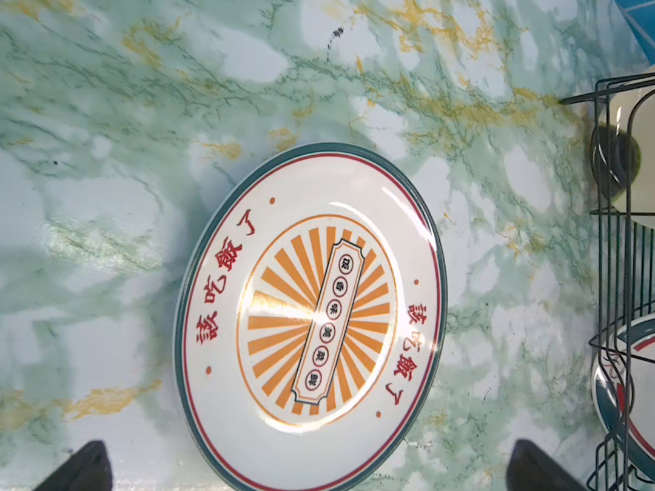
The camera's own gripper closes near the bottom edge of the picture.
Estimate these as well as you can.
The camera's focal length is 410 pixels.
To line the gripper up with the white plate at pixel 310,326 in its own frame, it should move 6 mm right and 58 mm down.
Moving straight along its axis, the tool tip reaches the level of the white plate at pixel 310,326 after 119 mm.
